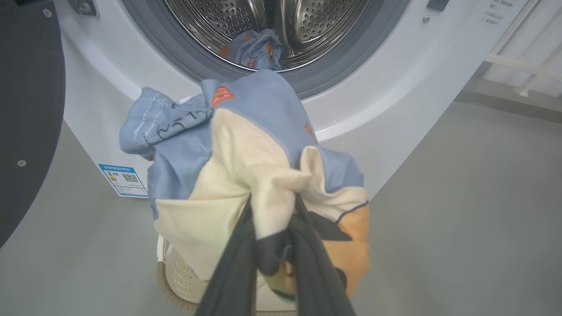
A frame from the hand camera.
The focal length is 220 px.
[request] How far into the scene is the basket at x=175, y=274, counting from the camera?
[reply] roughly 32.6 centimetres
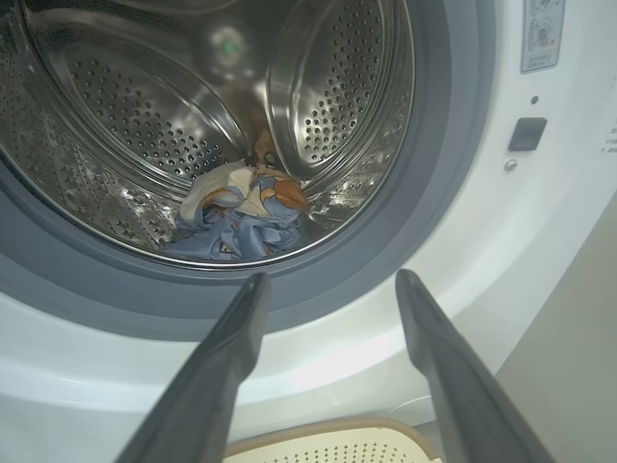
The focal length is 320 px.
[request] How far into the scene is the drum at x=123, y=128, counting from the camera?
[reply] roughly 42.3 centimetres
